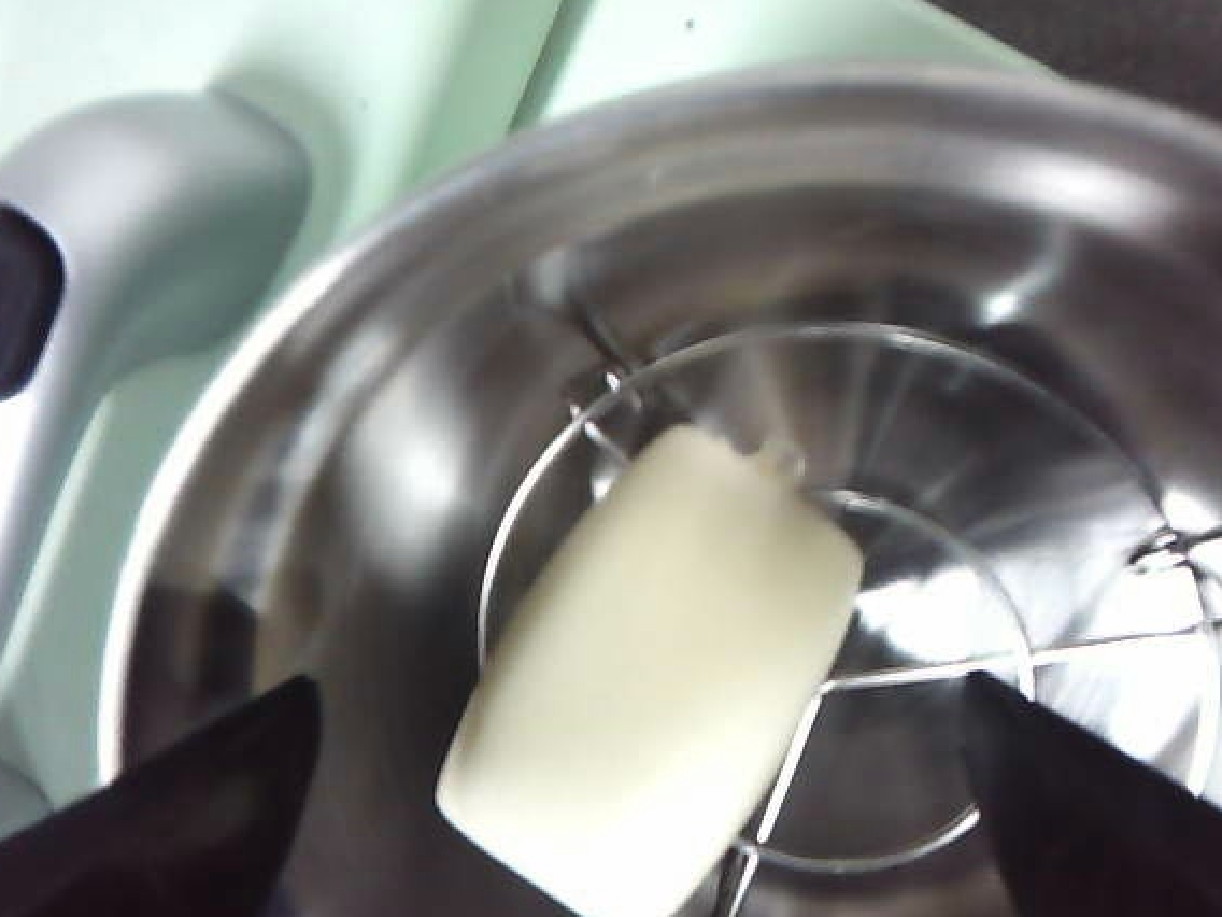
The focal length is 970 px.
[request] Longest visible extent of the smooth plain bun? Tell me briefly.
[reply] It comes to about 6.0 cm.
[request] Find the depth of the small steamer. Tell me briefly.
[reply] I'd estimate 10.1 cm.
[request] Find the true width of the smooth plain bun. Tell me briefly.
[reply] 3.6 cm, roughly.
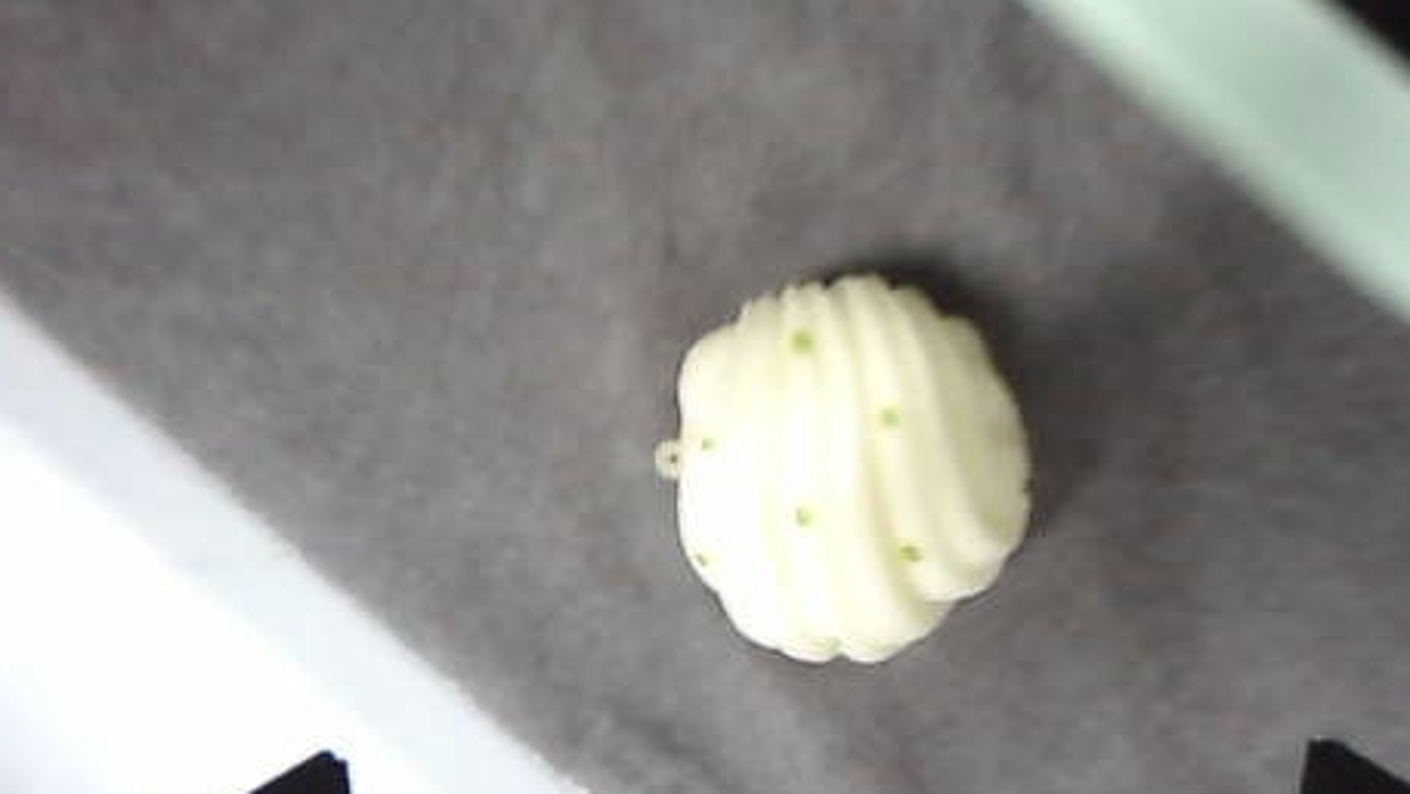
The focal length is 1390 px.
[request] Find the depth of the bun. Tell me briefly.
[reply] I'd estimate 19.7 cm.
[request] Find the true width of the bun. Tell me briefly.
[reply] 5.4 cm, roughly.
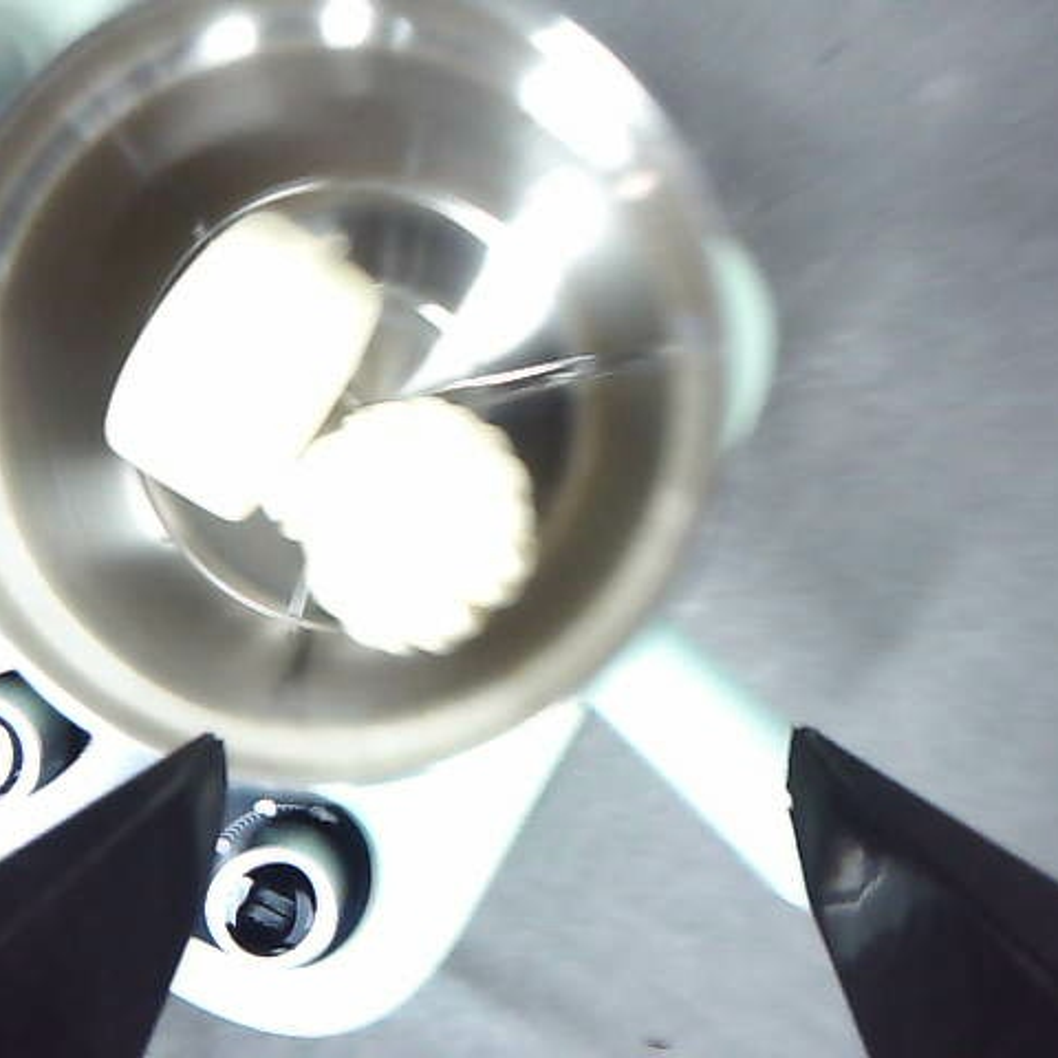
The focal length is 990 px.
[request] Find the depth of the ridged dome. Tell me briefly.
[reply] I'd estimate 20.7 cm.
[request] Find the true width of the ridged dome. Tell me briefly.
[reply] 5.4 cm, roughly.
